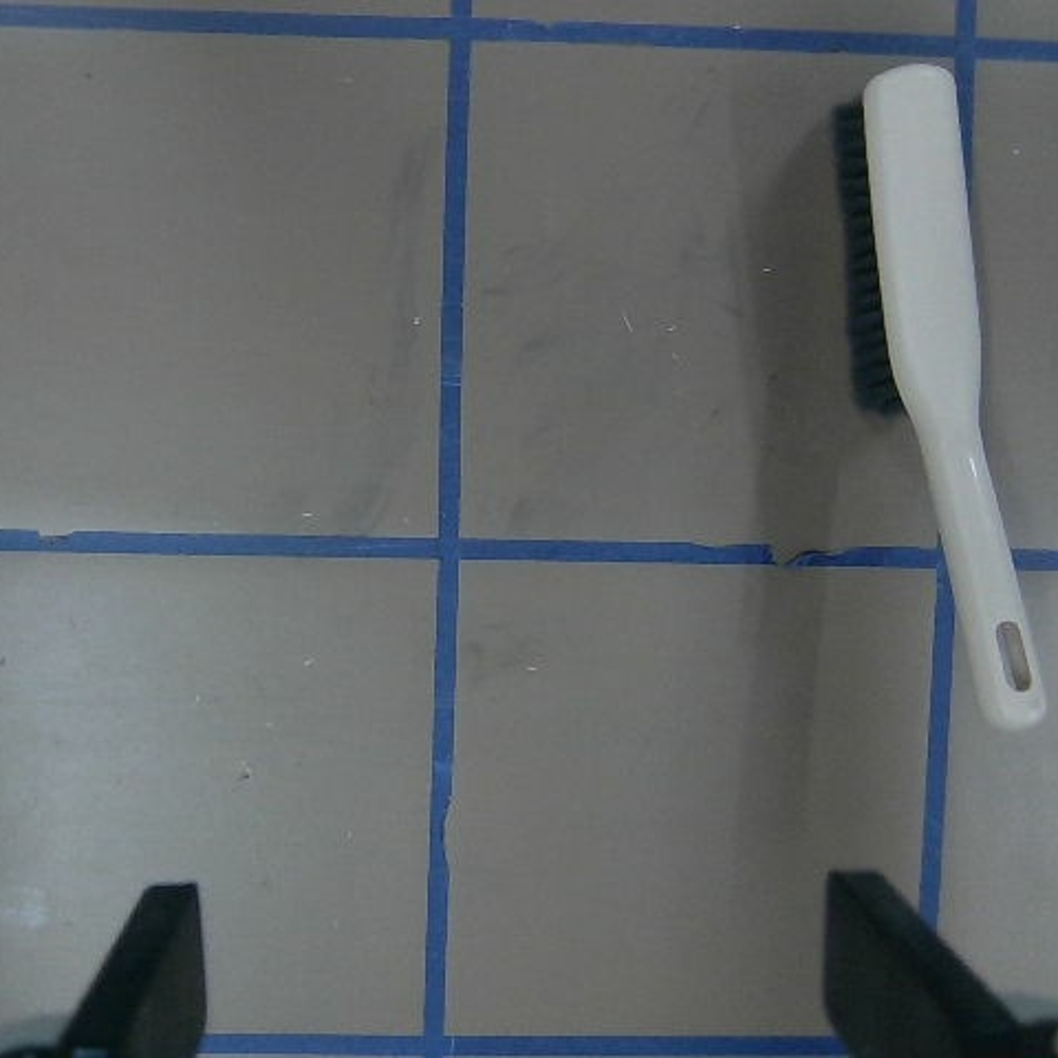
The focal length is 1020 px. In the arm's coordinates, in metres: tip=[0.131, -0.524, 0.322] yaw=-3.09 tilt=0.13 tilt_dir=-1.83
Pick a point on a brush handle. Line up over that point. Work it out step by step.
Brush handle: at (995, 633)
Going straight down, the gripper lands at: (436, 670)
Gap right in the picture ≈ 0.218 m
Gap up in the picture ≈ 0.018 m
Picture right, in the arm's axes = (cos(yaw), sin(yaw)) = (cos(-3.09), sin(-3.09)) = (-0.999, -0.052)
Picture up, in the arm's axes = (-sin(yaw), cos(yaw)) = (0.052, -0.999)
Move = gap right × picture right + gap up × picture up = 0.218 × (-0.999, -0.052) + 0.018 × (0.052, -0.999) = (-0.217, -0.029) m
Target = tip + move = (0.131, -0.524) + (-0.217, -0.029) = (-0.086, -0.553) m
Length of the move = √((-0.217)² + (-0.029)²) = 0.219 m
Lined up to begin with (within 0.02 m)? 0.219 ≥ 0.02, so no
